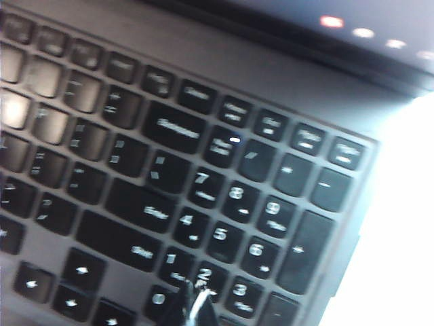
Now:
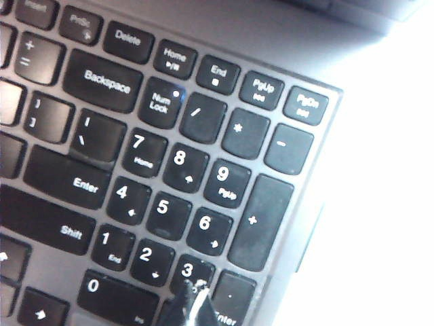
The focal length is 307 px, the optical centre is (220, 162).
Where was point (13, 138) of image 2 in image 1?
[97, 172]
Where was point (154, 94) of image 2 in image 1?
[217, 139]
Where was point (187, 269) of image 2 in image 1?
[240, 289]
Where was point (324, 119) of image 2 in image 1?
[363, 165]
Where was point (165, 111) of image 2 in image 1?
[226, 153]
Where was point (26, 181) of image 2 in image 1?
[106, 207]
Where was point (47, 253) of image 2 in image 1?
[119, 269]
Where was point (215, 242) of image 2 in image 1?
[265, 267]
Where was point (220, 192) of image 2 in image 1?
[270, 224]
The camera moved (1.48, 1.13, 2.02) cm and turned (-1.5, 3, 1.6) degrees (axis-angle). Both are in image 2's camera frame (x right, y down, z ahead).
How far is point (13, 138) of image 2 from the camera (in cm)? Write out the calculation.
Same point in image 1: (97, 172)
Lens distortion: small
Without the rotation = (97, 172) rotated by (1.5, -3, -1.6) degrees = (78, 168)
Shift in x = 78 - 13 = 65 px
Pixels from centre = 78 - 220 = -142 px
Depth = (focal length * move right - pixels from centre * move ahead) / shift = (307 * 1.48 - (-142) * 2.02) / 65 = (454.36 - (-286.84)) / 65 = 741.2 / 65 = 11.4 cm
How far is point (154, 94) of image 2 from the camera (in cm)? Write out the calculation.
Same point in image 1: (217, 139)
Lens distortion: small
Without the rotation = (217, 139) rotated by (1.5, -3, -1.6) degrees = (200, 131)
Shift in x = 200 - 154 = 46 px
Pixels from centre = 200 - 220 = -20 px
Depth = (focal length * move right - pixels from centre * move ahead) / shift = (307 * 1.48 - (-20) * 2.02) / 46 = (454.36 - (-40.4)) / 46 = 494.76 / 46 = 10.8 cm
